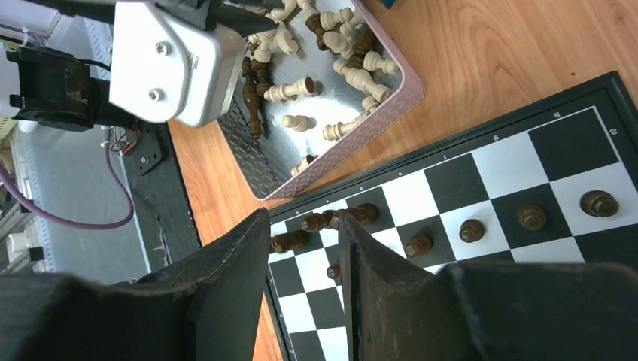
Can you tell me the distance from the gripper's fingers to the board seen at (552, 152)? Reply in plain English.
The board seen at (552, 152) sits 16.7 cm from the gripper's fingertips.
